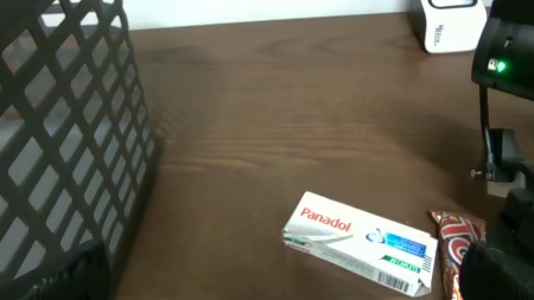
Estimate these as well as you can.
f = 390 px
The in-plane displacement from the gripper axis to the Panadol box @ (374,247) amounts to 7.6 cm right and 16.7 cm down.
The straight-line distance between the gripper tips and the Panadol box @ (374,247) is 25.7 cm.
